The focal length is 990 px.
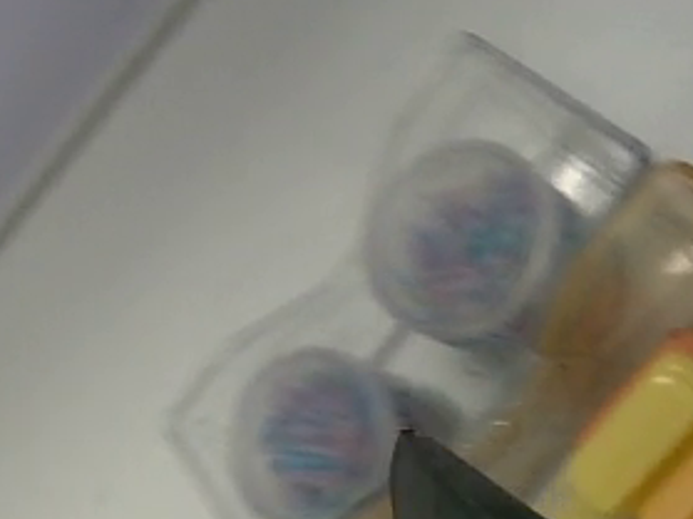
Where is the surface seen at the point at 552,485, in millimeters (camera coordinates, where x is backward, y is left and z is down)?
(-278, -57, 63)

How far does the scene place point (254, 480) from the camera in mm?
310

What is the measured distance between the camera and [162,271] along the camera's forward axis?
45.6 centimetres

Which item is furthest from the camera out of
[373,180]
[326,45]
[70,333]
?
[70,333]

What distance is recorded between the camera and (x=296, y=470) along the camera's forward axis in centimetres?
30.3

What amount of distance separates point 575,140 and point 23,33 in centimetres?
32.8

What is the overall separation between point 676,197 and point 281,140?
212mm

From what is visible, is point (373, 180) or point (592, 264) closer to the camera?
point (592, 264)

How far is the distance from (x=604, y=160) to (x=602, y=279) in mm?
32

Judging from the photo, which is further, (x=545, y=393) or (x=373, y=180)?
(x=373, y=180)

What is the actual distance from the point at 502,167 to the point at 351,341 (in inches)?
3.99

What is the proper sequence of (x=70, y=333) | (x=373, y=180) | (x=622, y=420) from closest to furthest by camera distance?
(x=622, y=420) → (x=373, y=180) → (x=70, y=333)

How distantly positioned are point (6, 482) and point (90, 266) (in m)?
0.120

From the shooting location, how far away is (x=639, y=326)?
0.279 m

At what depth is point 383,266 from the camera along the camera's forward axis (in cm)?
31.4

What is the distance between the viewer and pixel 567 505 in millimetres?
272

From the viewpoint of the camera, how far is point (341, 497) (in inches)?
11.53

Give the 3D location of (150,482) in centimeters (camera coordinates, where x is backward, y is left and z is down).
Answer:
(-41.8, 8.6, 9.8)

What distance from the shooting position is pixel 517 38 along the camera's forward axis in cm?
37.4

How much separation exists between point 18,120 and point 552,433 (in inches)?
14.52

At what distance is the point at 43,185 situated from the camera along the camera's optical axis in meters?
0.543

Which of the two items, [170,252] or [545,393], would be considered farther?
[170,252]

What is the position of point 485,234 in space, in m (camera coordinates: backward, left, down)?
(-0.292, -0.039, -0.007)
